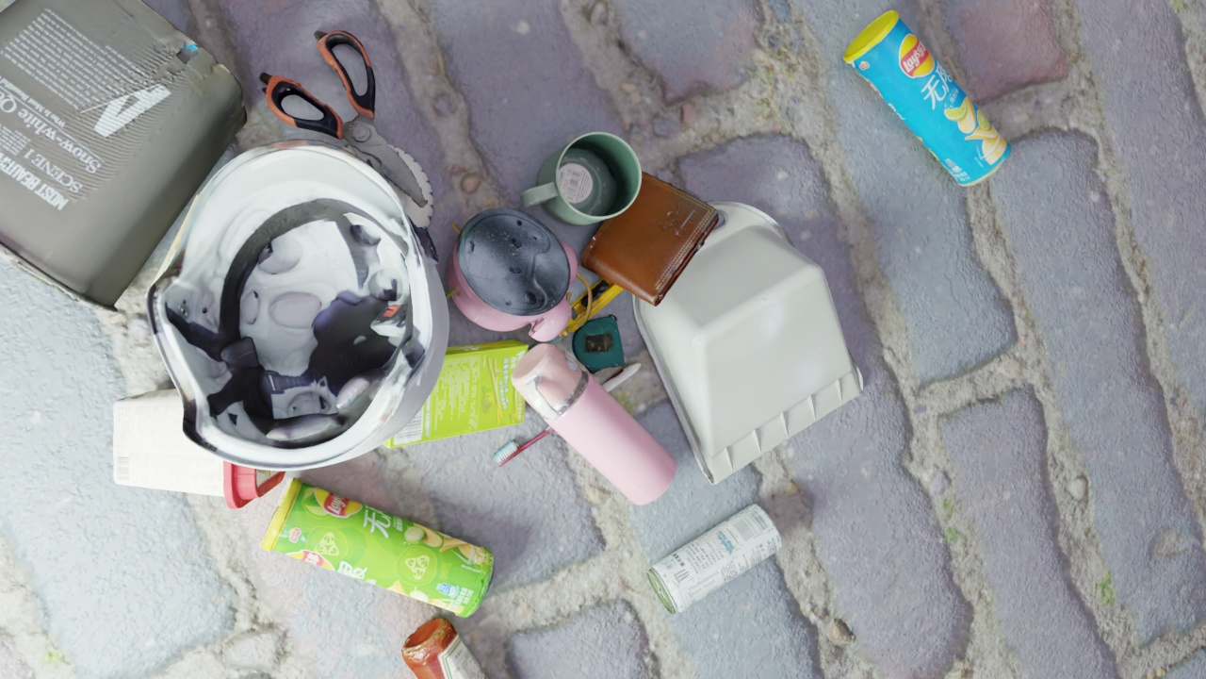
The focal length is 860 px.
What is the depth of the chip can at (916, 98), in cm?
98.0
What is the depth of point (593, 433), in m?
0.842
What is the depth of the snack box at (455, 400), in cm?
84.3
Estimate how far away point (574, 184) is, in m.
0.817
